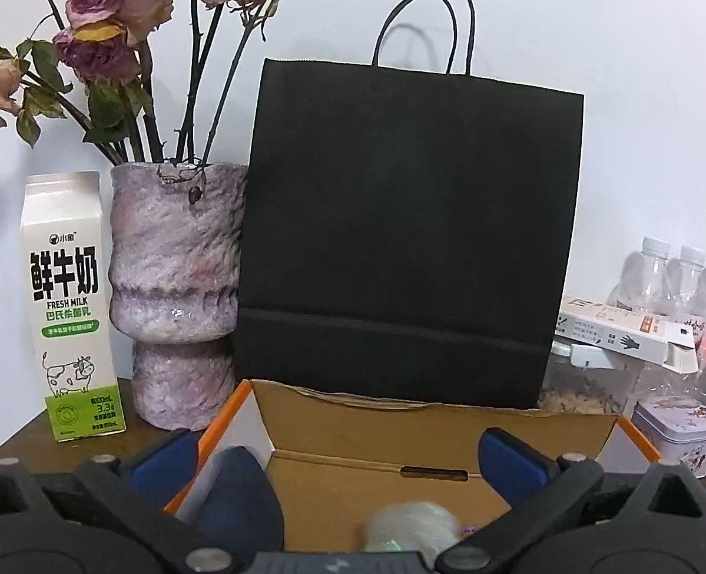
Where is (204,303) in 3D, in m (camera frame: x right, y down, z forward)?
(-0.121, 0.012, 0.343)

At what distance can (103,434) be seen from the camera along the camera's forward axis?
1.113 feet

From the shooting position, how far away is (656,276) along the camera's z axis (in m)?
0.398

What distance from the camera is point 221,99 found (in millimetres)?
404

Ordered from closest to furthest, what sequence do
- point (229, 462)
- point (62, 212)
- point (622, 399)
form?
point (229, 462), point (62, 212), point (622, 399)

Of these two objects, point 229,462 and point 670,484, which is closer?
point 670,484

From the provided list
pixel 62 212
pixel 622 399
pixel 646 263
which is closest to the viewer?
pixel 62 212

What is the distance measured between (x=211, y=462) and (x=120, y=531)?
19.7 cm

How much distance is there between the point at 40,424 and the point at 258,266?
0.897ft

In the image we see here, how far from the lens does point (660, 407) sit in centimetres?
36.2

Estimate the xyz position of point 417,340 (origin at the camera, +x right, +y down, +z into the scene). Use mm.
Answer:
(50, 41, 335)

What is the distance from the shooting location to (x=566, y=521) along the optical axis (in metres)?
0.069

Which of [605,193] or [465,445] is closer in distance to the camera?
[465,445]

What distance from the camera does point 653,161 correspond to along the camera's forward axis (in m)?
0.396

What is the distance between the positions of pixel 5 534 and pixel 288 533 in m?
0.253

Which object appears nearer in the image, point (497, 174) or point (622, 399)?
point (497, 174)

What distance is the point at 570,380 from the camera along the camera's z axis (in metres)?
0.350

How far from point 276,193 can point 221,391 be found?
18.9 centimetres

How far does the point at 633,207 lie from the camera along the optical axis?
410 millimetres

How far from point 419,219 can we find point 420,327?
0.082 metres

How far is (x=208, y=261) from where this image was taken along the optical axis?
1.106ft

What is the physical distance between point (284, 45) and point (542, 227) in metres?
0.304

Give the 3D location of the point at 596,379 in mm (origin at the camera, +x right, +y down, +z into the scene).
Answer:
(217, 78, 342)
